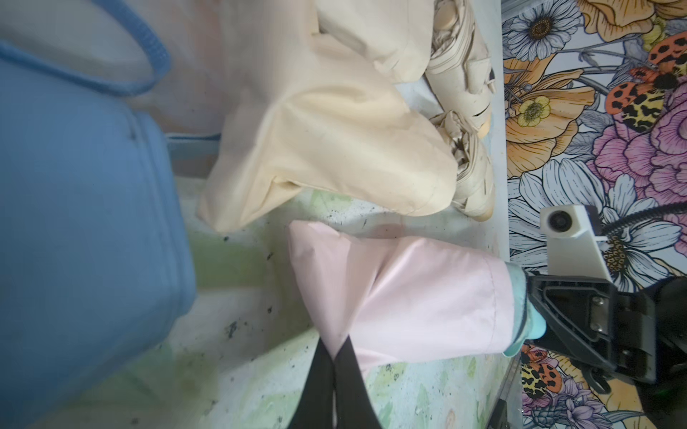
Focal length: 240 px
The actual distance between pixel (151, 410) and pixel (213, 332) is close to 2.5 centimetres.
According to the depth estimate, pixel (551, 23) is 52.0 centimetres from the camera.
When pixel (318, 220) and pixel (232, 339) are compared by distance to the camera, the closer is pixel (232, 339).
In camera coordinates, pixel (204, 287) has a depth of 8.9 centimetres.
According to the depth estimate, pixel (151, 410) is 7.7 centimetres from the camera.
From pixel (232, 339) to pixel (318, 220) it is 6.3 centimetres.
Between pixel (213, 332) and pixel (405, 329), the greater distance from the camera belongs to pixel (405, 329).
